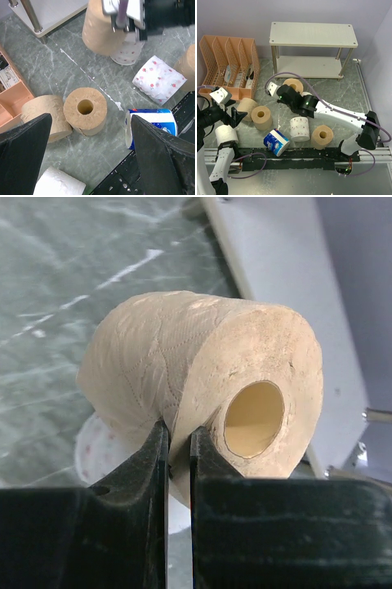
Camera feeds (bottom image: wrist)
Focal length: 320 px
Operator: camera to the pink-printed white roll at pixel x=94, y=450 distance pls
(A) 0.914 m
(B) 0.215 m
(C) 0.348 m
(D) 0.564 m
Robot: (C) 0.348 m
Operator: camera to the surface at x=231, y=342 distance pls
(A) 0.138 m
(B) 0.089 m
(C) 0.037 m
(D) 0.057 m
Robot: (A) 0.138 m
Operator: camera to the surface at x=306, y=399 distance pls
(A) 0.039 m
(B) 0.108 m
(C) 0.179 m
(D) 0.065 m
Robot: (C) 0.179 m
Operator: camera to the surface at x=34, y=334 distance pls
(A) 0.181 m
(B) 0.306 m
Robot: (B) 0.306 m
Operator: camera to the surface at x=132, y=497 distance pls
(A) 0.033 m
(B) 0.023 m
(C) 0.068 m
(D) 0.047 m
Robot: (C) 0.068 m
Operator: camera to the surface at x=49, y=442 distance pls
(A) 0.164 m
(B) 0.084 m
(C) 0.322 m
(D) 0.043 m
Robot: (C) 0.322 m
